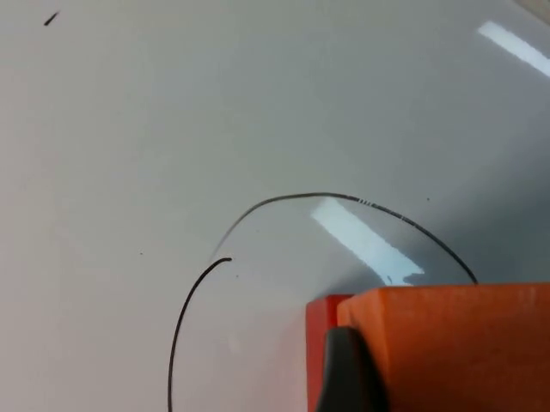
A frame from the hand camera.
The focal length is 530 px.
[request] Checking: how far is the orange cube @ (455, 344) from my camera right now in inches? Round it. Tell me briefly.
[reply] About 4 inches from the camera.
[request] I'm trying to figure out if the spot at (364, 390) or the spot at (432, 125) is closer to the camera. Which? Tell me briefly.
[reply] Closer: the spot at (364, 390)
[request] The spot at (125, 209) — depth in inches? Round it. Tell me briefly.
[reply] 8 inches.
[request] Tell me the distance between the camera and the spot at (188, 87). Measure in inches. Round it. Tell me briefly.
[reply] Maybe 9 inches.
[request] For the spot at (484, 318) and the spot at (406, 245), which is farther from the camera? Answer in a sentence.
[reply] The spot at (406, 245) is deeper.
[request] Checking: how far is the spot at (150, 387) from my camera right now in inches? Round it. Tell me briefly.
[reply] Depth: 8 inches.
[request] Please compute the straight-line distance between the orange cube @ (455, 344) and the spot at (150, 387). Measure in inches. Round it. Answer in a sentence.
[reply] I get 5 inches.
